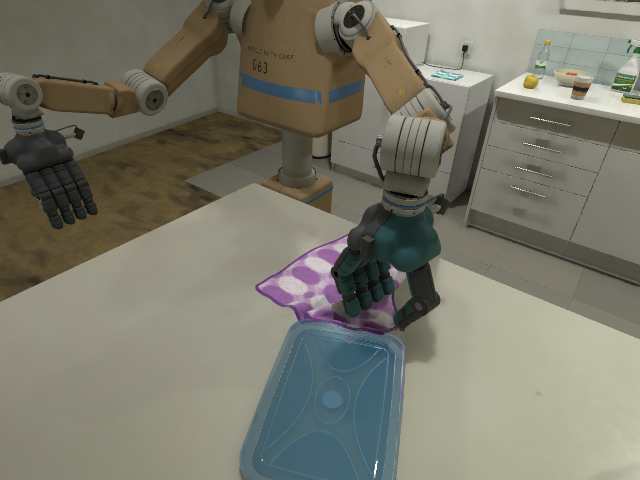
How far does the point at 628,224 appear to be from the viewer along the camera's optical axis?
2.328 m

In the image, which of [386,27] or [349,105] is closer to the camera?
[386,27]

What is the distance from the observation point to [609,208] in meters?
2.351

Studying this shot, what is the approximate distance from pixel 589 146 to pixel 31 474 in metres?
2.609

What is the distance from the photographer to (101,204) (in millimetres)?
3017

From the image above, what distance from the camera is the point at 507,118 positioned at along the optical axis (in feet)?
8.111

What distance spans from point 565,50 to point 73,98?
2.762 meters

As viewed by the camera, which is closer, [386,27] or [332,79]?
[386,27]

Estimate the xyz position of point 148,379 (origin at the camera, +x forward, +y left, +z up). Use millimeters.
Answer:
(617, 243, -198)

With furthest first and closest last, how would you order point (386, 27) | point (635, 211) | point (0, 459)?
point (635, 211), point (386, 27), point (0, 459)

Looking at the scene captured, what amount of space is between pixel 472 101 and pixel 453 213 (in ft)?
2.499

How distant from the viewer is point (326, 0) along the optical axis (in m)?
1.065

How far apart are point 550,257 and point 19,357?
2756 mm

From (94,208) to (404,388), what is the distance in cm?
86.0

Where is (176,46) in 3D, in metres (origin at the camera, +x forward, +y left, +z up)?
(1.217, 0.401, 0.541)

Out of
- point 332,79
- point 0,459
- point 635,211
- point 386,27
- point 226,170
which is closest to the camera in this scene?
point 0,459

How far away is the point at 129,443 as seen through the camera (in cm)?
53.7

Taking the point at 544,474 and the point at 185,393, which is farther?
the point at 185,393

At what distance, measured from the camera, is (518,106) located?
2.411m

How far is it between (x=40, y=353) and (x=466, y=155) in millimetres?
2970

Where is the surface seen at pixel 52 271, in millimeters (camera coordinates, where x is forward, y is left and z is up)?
(2388, 1467, -173)

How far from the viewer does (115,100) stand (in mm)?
1110

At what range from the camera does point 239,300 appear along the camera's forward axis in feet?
2.501
